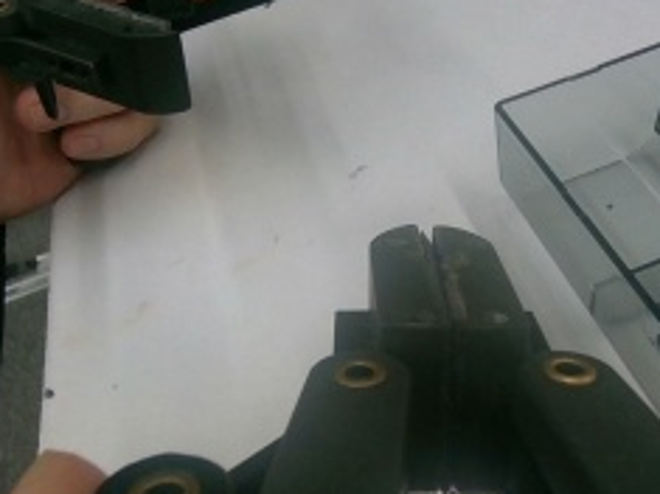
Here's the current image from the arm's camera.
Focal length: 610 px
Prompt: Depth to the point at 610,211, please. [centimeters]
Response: Looks like 20.2 centimeters.

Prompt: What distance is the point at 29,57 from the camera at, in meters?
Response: 0.173 meters.

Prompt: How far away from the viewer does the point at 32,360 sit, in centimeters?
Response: It's 113.2 centimeters away.

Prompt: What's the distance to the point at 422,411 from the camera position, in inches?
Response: About 3.2 inches.

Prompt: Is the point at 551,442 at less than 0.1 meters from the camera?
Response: yes

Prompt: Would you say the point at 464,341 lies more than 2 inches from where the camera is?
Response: yes

